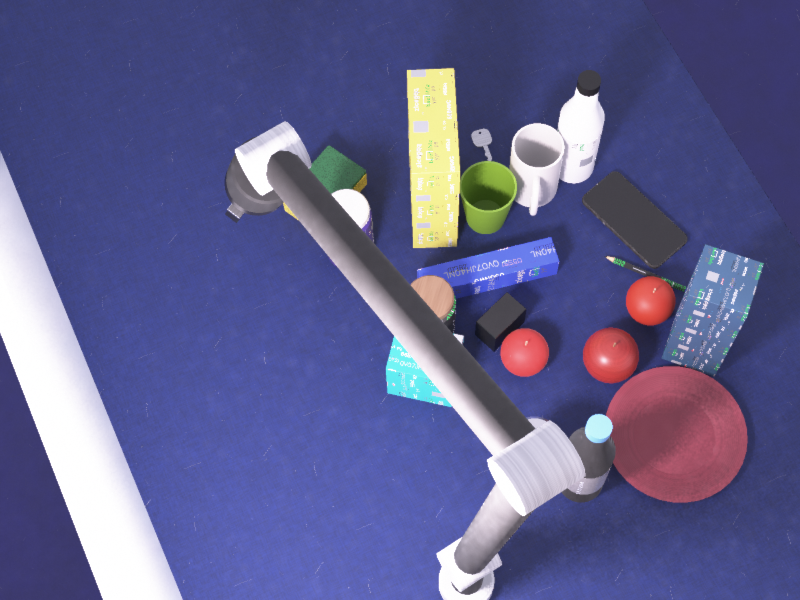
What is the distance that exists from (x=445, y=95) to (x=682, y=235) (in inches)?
16.11

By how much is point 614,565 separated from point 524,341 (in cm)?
31.1

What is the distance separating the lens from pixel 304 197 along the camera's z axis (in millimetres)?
1375

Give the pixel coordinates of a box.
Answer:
(497,268)

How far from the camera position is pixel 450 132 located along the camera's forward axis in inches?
72.28

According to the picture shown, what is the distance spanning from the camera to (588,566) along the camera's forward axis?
6.048 ft

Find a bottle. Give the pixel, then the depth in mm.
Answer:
[581, 129], 1921 mm

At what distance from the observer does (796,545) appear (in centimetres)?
184.9

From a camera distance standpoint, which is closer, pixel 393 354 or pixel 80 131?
pixel 393 354

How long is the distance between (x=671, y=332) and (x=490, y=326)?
0.239 metres

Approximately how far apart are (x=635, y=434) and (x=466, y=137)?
0.501 meters

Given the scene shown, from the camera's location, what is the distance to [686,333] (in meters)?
1.848

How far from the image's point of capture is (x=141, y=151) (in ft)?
6.853

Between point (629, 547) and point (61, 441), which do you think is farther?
point (629, 547)

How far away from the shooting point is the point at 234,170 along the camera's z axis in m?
1.512

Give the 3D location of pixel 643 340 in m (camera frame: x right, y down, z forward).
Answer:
(0.332, 0.055, 1.962)

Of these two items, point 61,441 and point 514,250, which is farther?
point 514,250

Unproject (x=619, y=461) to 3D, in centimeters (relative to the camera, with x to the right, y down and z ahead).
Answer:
(28.7, 21.1, 188.3)

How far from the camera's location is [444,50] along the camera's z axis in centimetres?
214.6
